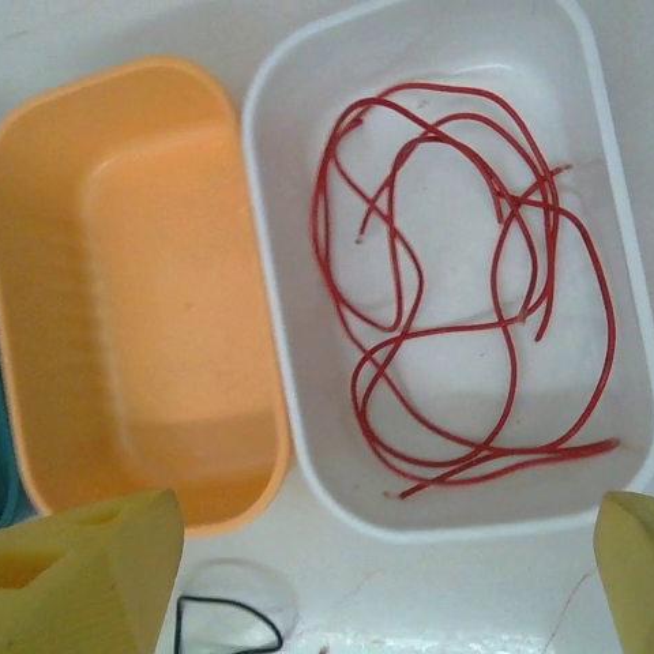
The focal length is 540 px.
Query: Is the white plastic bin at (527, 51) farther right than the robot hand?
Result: yes
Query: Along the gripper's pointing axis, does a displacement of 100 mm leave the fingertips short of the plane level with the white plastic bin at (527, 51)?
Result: yes
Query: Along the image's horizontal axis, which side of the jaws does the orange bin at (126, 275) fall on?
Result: left
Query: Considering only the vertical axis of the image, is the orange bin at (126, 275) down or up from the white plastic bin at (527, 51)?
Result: down
